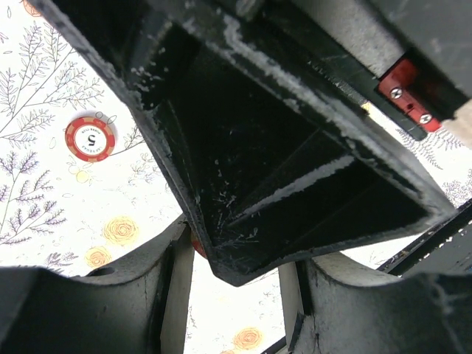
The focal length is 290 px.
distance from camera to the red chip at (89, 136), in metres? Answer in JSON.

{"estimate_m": 0.250}

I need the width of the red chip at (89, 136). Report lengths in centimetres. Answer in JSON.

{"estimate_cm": 4.1}

